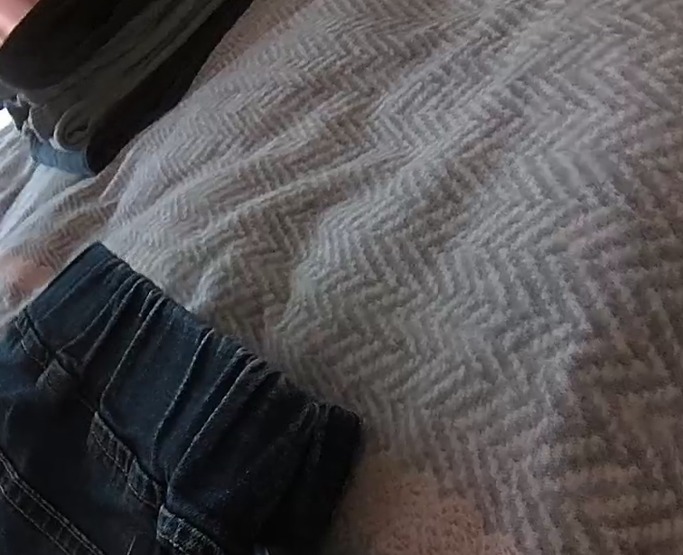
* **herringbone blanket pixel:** (569, 219)
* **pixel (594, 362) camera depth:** 5.2 in.
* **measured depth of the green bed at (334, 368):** Not in this picture.
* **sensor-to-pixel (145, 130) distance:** 18.0 in.
